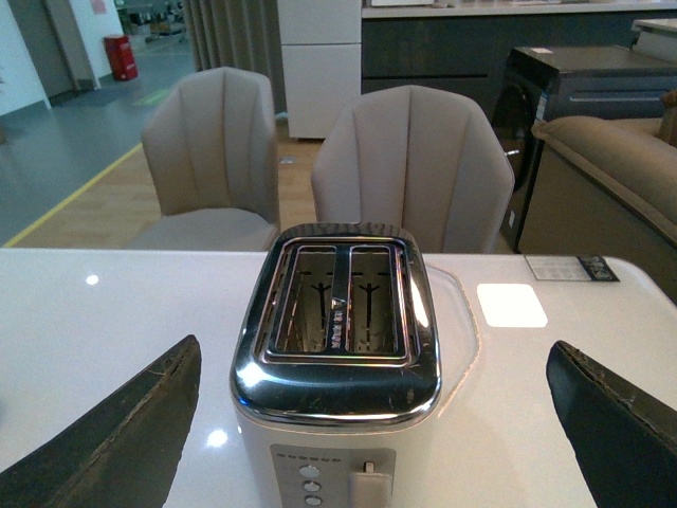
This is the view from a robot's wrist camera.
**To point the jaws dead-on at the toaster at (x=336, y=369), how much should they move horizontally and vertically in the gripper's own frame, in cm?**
It's 1.0 centimeters to the left and 14.1 centimeters down in the gripper's frame.

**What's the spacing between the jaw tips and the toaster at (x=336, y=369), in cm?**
I'd put it at 19.7 centimeters.

